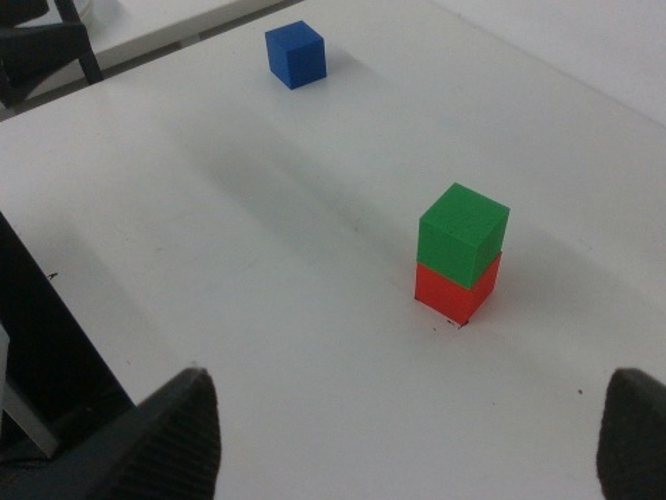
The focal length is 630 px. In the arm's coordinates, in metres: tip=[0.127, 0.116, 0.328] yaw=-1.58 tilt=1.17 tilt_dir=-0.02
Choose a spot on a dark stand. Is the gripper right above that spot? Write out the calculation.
Dark stand: at (15, 50)
Spot straight below the gripper: below the image
Error right in the image: about -0.232 m
Error up in the image: about 0.309 m
Image right, in the arm's axes = (cos(yaw), sin(yaw)) = (cos(-1.58), sin(-1.58)) = (-0.009, -1.000)
Image up, in the arm's axes = (-sin(yaw), cos(yaw)) = (1.000, -0.009)
Move = error right * image right + error up * image up = -0.232 * (-0.009, -1.000) + 0.309 * (1.000, -0.009) = (0.311, 0.229) m
Target = tip + move = (0.127, 0.116) + (0.311, 0.229) = (0.438, 0.345) m
Distance to move = sqrt(0.311^2 + 0.229^2) = 0.386 m
Lined up (within 0.02 m)? 0.386 >= 0.02, so no
